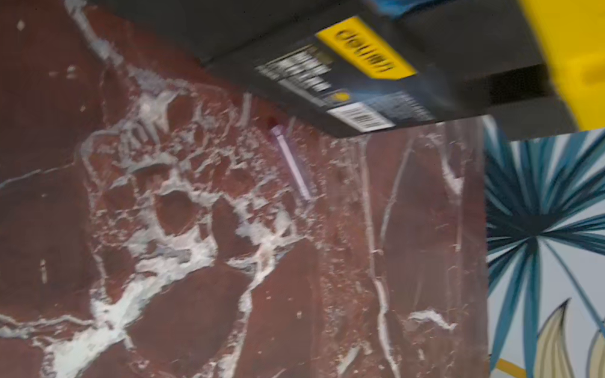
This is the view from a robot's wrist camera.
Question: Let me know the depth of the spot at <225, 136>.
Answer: 8.5 in

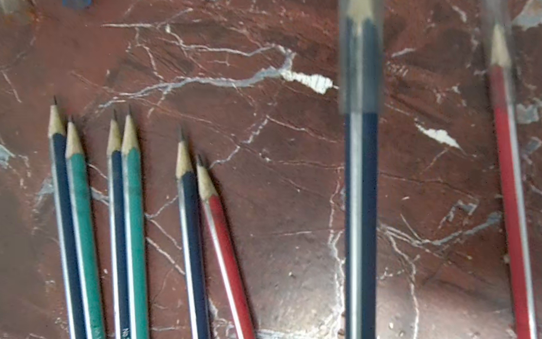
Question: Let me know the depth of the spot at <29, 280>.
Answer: 8.7 in

